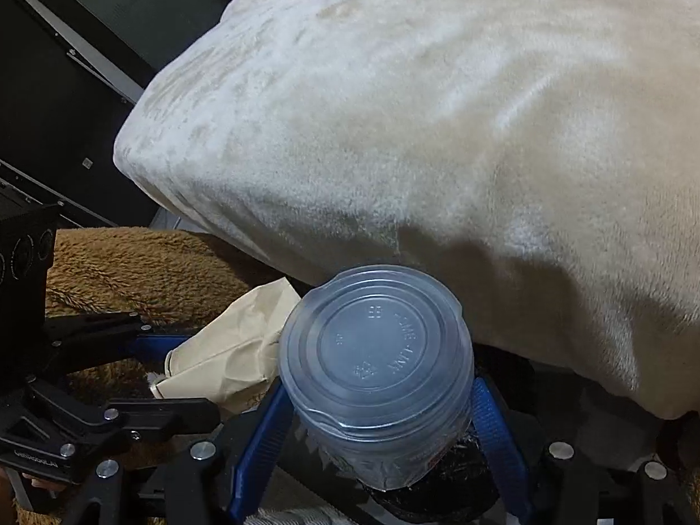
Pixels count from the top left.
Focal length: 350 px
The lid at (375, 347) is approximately 5.6 centimetres in width.
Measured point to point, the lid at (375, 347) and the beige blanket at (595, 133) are 10.1 centimetres apart.
